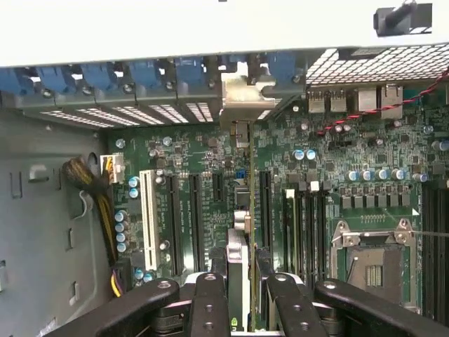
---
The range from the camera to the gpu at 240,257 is 135 mm.
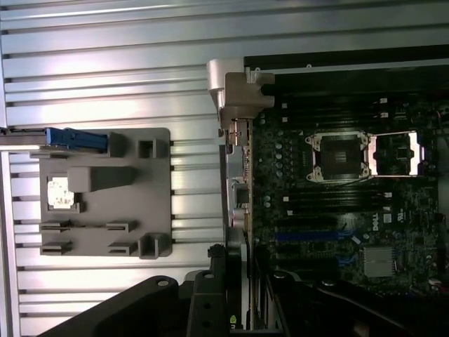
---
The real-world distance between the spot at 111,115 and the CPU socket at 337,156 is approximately 366 mm.
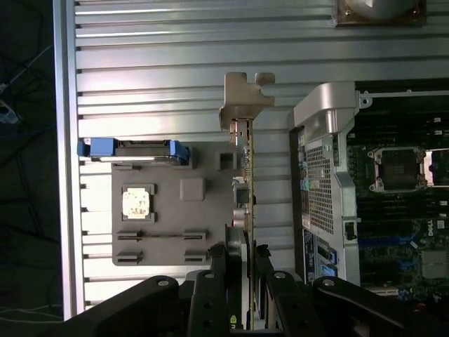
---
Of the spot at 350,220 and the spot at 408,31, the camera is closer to the spot at 350,220.
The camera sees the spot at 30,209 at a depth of 1289 mm.
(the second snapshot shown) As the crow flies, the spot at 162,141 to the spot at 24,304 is 375 mm.
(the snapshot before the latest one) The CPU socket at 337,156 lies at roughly 414 mm from the camera.
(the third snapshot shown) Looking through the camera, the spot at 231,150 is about 472 mm away.
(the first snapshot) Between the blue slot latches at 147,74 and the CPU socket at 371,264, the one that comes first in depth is the blue slot latches.
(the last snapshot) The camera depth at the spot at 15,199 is 1293 mm.
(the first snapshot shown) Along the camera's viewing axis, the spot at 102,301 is 233 mm out.
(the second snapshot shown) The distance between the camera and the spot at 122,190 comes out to 450 mm.
